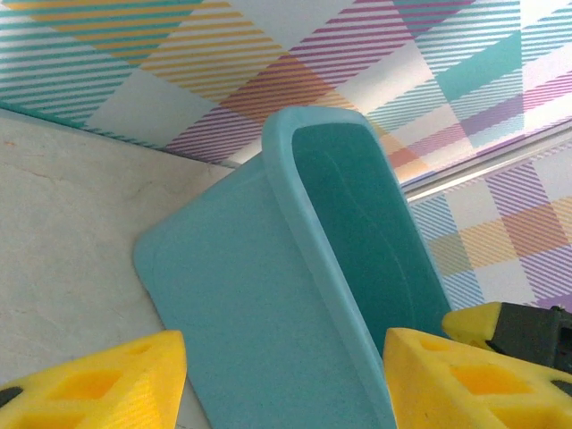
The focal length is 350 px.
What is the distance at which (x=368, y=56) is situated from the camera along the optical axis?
334mm

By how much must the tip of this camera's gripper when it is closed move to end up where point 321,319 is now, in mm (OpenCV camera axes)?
(22, 23, 105)

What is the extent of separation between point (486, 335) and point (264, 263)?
0.490 ft

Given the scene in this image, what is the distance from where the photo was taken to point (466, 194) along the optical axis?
77.1 centimetres

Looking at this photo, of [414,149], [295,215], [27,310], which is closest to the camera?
[295,215]

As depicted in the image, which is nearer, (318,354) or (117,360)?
(117,360)

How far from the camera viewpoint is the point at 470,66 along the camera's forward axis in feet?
1.298

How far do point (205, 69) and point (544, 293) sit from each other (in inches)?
29.52

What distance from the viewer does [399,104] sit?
17.31 inches

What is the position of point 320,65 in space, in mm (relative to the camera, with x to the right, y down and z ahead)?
(37, -141, 329)

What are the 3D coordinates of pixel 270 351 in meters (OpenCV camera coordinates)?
(-0.007, 0.089, 0.229)

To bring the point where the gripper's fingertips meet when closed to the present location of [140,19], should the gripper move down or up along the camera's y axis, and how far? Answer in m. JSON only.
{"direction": "up", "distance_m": 0.167}

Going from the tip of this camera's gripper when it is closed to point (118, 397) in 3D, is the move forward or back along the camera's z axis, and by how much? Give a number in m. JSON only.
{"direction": "back", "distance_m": 0.033}

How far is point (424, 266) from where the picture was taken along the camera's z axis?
367mm

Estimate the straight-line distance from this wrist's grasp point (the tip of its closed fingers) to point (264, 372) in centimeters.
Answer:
16.1

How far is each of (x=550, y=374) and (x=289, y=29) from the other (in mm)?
280

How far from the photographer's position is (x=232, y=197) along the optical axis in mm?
222

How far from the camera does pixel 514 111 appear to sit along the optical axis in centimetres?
55.2

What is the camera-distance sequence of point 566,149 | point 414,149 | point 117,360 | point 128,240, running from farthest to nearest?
point 566,149
point 414,149
point 128,240
point 117,360

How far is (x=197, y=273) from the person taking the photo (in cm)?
25.4

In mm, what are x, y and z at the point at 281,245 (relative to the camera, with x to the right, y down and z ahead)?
(0, 17, 204)

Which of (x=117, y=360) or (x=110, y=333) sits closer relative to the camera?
(x=117, y=360)

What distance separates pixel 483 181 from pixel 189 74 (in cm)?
69.1

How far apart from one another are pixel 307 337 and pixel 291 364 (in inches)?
1.04

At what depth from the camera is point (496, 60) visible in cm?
39.7

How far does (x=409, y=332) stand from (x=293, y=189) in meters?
0.112

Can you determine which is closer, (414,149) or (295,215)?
(295,215)
